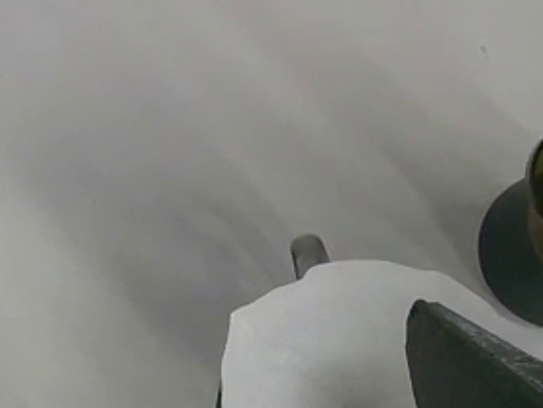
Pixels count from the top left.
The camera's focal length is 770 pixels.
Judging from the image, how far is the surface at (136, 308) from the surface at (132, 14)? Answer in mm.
196 millimeters

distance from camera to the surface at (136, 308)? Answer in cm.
46 centimeters

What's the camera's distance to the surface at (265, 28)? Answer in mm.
499 millimeters

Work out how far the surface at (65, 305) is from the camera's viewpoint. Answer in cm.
46 centimeters

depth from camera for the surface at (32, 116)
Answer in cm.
49 centimeters

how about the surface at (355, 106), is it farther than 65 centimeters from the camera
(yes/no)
no

